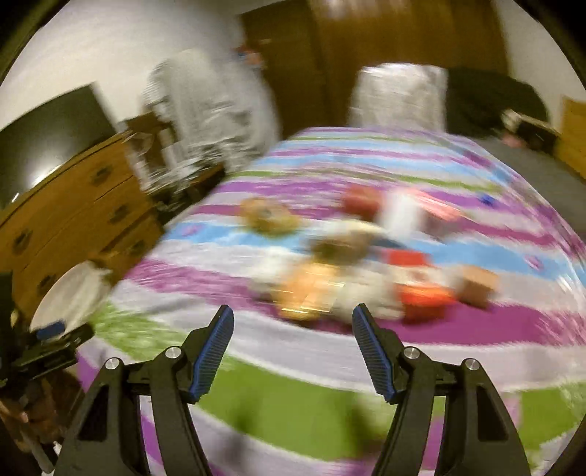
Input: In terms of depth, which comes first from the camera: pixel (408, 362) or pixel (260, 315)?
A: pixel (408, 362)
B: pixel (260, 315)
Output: A
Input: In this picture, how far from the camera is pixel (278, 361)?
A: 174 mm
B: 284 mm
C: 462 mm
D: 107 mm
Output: A
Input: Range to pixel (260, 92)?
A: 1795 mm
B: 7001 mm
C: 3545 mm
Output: A
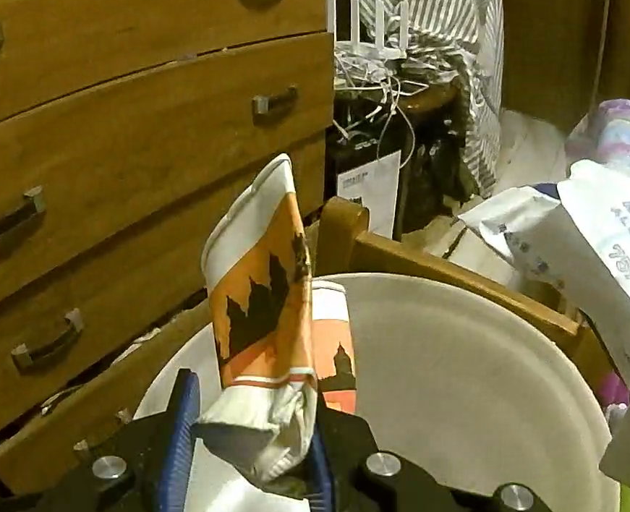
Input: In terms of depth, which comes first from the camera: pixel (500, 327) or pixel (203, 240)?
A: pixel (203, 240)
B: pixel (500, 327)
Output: B
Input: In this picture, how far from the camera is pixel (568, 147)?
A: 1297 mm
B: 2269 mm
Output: A
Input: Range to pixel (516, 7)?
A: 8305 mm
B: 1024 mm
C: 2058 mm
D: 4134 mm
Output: C
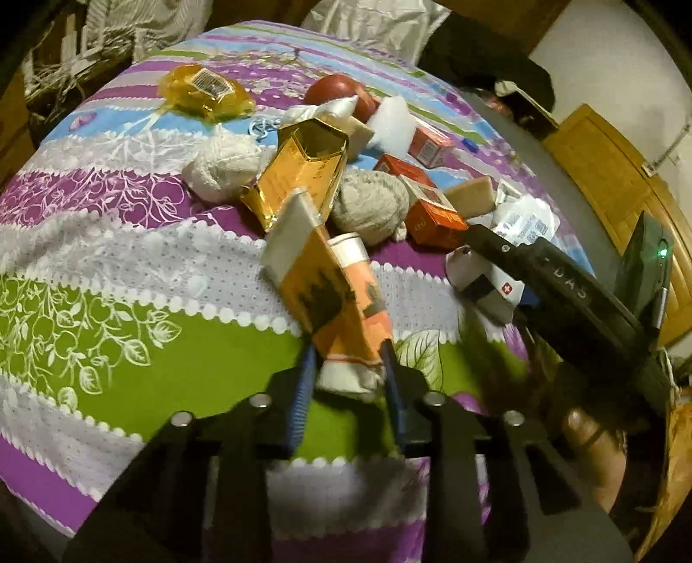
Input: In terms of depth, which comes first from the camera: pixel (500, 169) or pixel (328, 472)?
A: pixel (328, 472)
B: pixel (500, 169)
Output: A
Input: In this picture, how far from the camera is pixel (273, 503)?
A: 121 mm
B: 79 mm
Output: B
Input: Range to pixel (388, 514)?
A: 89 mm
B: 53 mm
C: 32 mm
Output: A
